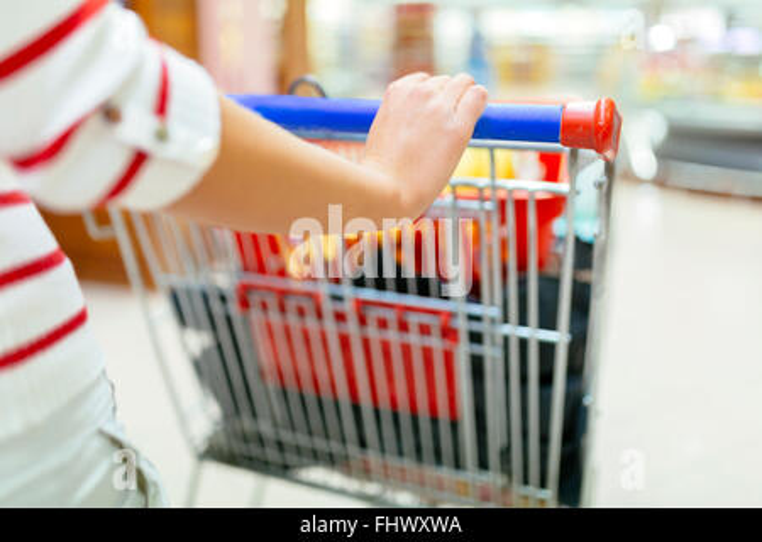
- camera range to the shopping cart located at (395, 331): 147.5 cm
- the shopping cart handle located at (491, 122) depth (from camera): 105.6 cm
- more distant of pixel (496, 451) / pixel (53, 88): pixel (496, 451)
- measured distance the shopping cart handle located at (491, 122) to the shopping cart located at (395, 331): 48.5 cm
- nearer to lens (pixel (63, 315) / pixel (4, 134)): pixel (4, 134)
